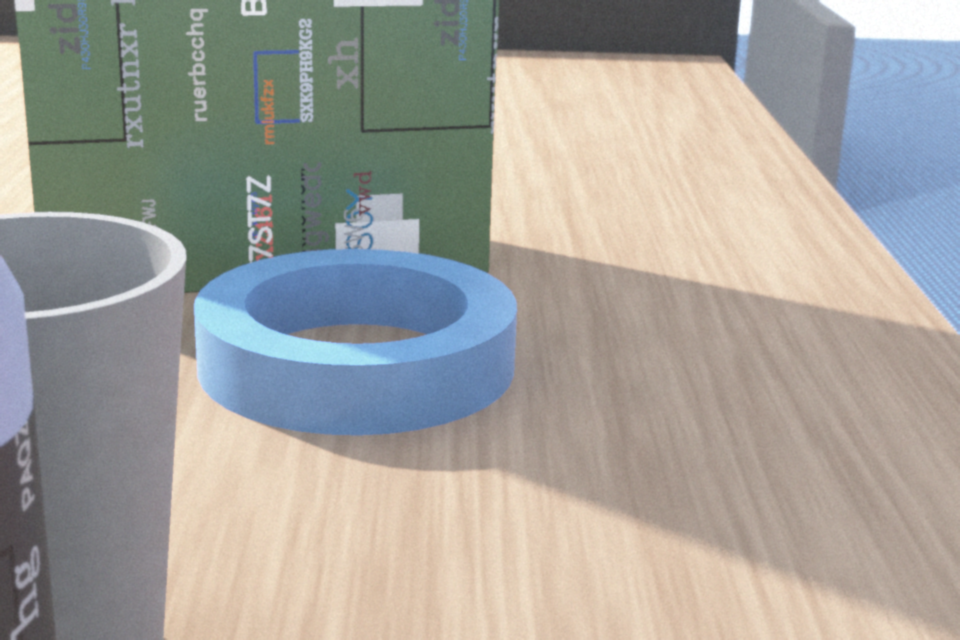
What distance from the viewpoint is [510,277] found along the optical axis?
1.911 ft

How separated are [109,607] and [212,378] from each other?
16.7cm

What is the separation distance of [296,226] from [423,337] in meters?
0.120

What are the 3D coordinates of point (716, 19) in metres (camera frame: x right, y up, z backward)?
(0.170, 0.216, -1.024)

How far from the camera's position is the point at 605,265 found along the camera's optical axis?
600 millimetres

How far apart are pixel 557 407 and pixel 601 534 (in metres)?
0.082

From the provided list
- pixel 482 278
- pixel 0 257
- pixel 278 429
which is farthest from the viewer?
pixel 482 278

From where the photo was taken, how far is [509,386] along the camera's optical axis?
482 mm

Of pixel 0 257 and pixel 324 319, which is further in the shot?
pixel 324 319

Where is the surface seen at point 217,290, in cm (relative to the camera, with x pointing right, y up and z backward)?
(-9.1, 1.0, -49.1)

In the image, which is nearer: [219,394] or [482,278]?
[219,394]

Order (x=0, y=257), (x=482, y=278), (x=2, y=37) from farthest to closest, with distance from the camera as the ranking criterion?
1. (x=2, y=37)
2. (x=482, y=278)
3. (x=0, y=257)

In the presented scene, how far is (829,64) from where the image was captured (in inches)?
106.80

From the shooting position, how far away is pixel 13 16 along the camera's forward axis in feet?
3.333

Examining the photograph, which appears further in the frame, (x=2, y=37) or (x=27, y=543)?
(x=2, y=37)

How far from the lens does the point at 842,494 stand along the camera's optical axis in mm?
418

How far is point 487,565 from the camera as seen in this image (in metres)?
0.375

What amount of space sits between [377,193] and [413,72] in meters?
0.050

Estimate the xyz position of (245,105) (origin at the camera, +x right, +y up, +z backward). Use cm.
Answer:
(-8.8, 8.0, -53.3)

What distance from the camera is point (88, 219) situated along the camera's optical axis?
31.9 cm

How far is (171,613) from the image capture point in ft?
1.149

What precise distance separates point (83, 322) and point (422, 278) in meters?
0.254

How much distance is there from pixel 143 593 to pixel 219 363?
155mm
